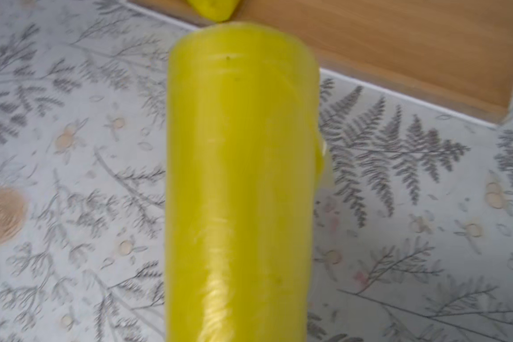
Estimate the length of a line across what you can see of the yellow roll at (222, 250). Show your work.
Real span ≈ 3.8 cm
Endpoints: (165, 250), (311, 252)
Span in pixels = √((311 − 165)² + (252 − 250)²) = 146 px
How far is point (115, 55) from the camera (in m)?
0.24
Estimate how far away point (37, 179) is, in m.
0.22
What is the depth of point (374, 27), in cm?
21.3
